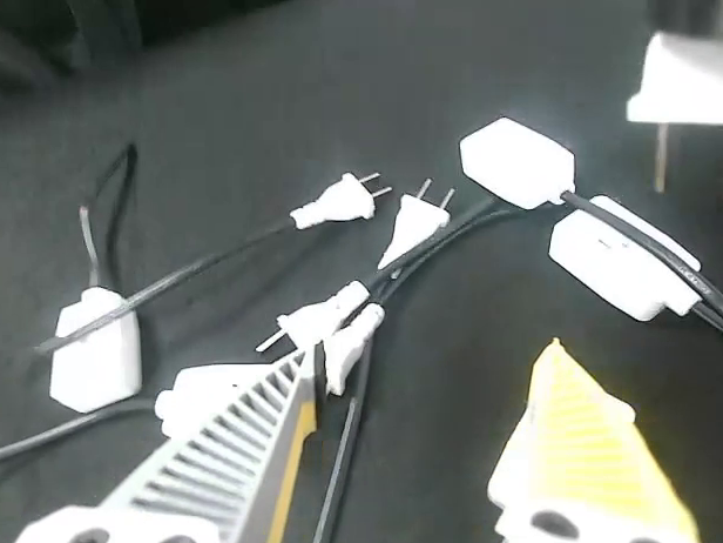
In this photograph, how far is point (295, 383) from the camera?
0.350 ft

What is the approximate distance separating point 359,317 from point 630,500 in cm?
15.3

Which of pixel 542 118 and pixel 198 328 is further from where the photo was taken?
pixel 542 118

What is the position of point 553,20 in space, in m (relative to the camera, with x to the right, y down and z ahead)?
(0.112, -0.146, 0.314)

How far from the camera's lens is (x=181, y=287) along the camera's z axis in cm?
25.6

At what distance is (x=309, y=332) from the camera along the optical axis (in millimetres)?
224

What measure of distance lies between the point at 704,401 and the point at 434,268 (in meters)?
0.111

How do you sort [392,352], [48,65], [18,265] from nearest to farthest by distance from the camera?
[392,352] < [18,265] < [48,65]

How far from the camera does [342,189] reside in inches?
10.34

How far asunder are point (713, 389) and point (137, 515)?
0.198 metres

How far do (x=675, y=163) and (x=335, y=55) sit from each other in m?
0.199

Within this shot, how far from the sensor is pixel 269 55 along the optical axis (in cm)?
34.2

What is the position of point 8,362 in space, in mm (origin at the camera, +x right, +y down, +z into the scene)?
(-167, 43, 249)

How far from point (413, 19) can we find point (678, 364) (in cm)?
25.0

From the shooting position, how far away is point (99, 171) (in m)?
0.310

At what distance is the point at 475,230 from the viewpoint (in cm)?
24.7

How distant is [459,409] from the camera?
0.671ft

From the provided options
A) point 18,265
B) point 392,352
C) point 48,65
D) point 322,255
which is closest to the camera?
point 392,352

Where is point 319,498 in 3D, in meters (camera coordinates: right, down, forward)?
(-0.015, 0.082, 0.195)

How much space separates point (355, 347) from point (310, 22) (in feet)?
0.786

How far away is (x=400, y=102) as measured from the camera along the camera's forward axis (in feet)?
0.981

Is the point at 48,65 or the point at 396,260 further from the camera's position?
the point at 48,65

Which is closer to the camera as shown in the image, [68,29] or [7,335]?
[7,335]
